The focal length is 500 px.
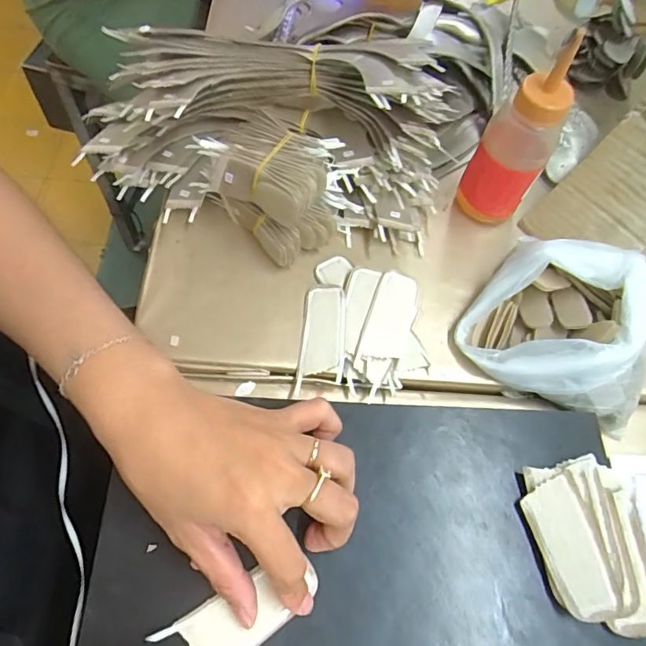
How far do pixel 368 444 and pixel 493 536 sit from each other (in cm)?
8.9

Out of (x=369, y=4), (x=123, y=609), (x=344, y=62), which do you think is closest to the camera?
(x=123, y=609)

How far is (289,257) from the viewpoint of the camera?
0.370 m

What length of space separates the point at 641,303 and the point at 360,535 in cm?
23.4

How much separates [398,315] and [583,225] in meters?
0.175

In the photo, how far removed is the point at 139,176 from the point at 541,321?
0.318m

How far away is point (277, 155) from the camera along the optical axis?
0.343m

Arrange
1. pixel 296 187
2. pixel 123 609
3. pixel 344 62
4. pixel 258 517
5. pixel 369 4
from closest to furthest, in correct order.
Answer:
1. pixel 258 517
2. pixel 123 609
3. pixel 296 187
4. pixel 344 62
5. pixel 369 4

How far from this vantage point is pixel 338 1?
46.5 centimetres

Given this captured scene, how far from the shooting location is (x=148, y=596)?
0.263m

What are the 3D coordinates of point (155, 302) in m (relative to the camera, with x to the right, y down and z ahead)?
(-0.120, -0.014, 0.359)

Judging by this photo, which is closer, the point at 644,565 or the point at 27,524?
the point at 644,565

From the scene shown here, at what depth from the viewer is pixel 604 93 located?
0.498 metres

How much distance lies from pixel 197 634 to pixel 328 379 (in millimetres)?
169

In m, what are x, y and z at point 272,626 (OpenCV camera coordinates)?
(-0.027, 0.159, 0.261)

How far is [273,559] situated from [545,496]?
0.162 metres

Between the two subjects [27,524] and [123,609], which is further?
[27,524]

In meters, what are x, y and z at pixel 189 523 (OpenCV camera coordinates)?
(-0.064, 0.096, 0.240)

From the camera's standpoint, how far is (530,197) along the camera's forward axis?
1.411ft

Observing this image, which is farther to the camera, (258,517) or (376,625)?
(376,625)

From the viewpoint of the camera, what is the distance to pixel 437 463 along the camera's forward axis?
30.9 centimetres

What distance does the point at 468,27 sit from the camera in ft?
1.499

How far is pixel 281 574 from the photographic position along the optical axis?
233mm
